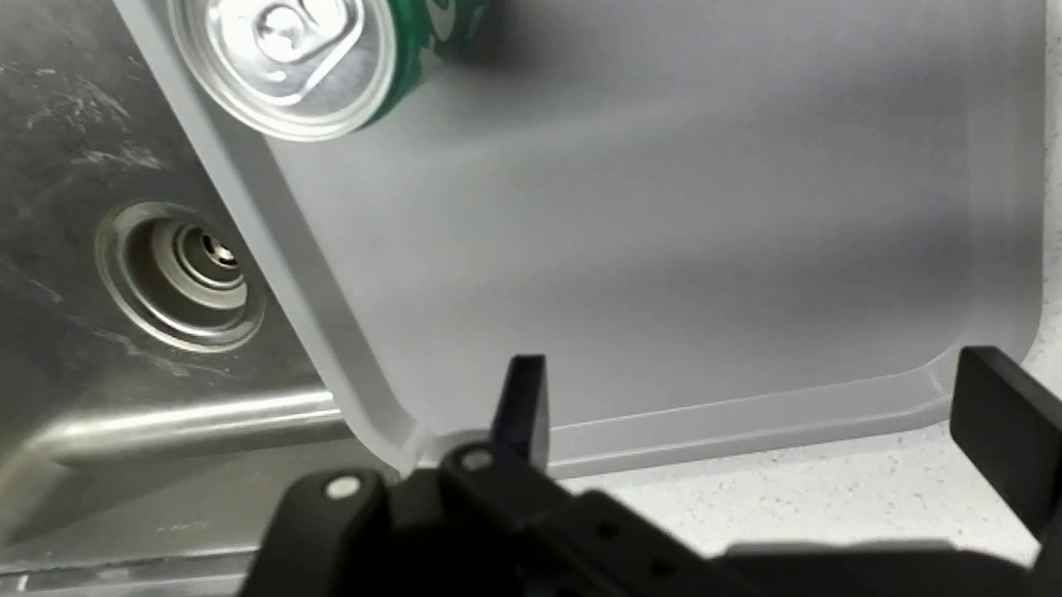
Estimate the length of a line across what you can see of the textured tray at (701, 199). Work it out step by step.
Physical span ≈ 31.2 cm
Edges: (227, 202), (1041, 202)
Span in pixels = 1041 - 227 = 814 px
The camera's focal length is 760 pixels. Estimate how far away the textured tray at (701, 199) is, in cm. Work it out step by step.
Depth = focal length × physical span / span in pixels = 760 × 31.2 / 814 = 29.1 cm
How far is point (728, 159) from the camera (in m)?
0.292
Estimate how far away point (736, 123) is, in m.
0.284
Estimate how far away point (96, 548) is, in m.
0.498
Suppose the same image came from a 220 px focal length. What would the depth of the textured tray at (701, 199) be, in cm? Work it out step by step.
Depth = focal length × physical span / span in pixels = 220 × 31.2 / 814 = 8.4 cm
